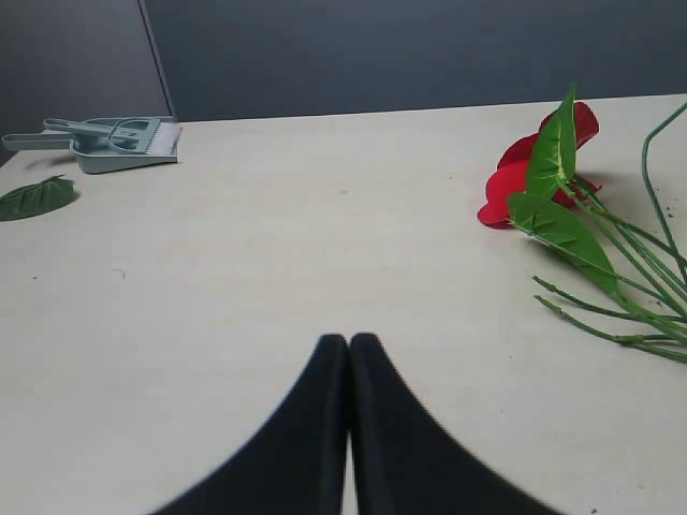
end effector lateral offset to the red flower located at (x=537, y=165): Right 14.5 cm.
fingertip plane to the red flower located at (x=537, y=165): 29.0 cm.
